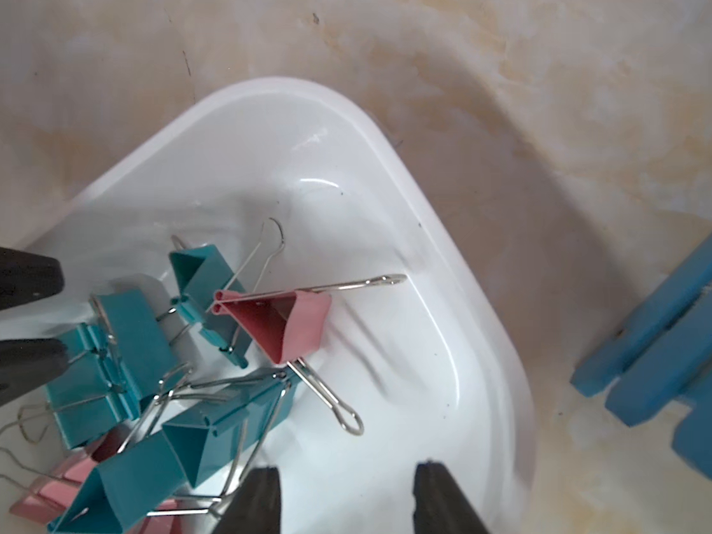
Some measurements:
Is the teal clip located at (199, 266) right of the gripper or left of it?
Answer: My answer: left.
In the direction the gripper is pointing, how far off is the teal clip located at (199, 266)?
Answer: 3.3 inches ahead.
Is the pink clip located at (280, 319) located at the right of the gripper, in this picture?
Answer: nope
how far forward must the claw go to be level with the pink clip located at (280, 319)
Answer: It's 2.9 inches.
